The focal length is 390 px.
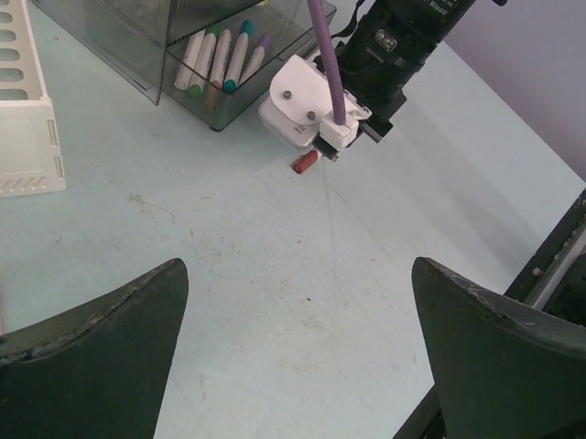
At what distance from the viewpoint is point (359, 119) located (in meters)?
0.28

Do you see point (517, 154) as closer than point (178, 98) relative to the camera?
No

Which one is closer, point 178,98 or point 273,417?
point 273,417

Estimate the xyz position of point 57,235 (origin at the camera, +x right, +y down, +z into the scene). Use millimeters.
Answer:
(-167, 11, 280)

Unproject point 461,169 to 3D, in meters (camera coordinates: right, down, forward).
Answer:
(0.217, -0.064, 0.500)

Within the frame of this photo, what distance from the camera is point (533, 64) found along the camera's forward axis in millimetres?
634

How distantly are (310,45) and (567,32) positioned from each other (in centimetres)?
42.7

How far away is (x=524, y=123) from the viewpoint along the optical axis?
0.63 metres

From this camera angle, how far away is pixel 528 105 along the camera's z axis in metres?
0.66

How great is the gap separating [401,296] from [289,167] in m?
0.16

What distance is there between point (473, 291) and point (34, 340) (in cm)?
10.2

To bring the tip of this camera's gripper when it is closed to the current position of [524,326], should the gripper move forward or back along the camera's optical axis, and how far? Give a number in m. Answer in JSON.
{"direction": "back", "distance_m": 0.069}

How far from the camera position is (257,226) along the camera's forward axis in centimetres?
34.5

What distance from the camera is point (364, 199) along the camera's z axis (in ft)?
1.34

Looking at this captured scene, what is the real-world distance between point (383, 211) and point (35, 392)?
14.67 inches

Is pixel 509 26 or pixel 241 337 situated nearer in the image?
pixel 241 337

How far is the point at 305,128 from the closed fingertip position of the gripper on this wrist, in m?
0.12

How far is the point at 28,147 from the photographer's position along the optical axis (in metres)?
0.25

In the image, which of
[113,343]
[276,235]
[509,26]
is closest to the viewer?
[113,343]

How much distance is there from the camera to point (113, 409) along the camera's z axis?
0.307 feet

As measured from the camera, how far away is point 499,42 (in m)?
0.66

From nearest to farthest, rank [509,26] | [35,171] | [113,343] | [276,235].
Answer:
[113,343]
[35,171]
[276,235]
[509,26]

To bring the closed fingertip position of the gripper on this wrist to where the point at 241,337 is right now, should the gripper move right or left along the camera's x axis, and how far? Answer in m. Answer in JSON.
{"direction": "left", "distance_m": 0.040}

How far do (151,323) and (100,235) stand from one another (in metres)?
0.20

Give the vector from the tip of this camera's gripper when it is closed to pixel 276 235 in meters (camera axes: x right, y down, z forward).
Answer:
(-0.016, -0.004, 0.199)

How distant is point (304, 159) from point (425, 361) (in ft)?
0.72

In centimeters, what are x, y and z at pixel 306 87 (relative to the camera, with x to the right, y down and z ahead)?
(0.8, -8.3, 24.7)
